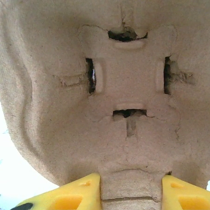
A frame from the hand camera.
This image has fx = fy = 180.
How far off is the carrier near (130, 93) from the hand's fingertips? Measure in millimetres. 50
